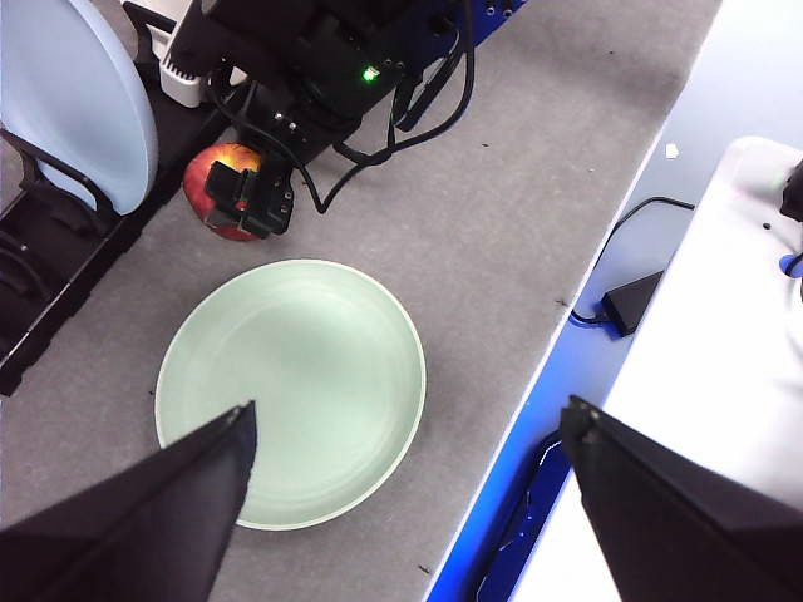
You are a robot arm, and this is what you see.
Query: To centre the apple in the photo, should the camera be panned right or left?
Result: Left.
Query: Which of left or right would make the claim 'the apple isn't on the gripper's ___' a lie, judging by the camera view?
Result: Left.
